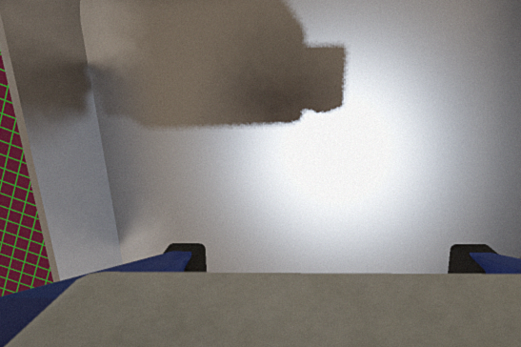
<question>Which way, and how far, should the hand shift sideways to be centered on the bin at x=296, y=104?</question>
<answer>left 0.2 inches</answer>
<question>How far left/right, up/down and in/out from the fingertips is the spot at x=438, y=2?</question>
<answer>right 2.8 inches / up 3.6 inches / forward 5.3 inches</answer>
<question>Which way should the end effector shift to line up with the spot at x=179, y=211, left or right?</question>
<answer>left</answer>
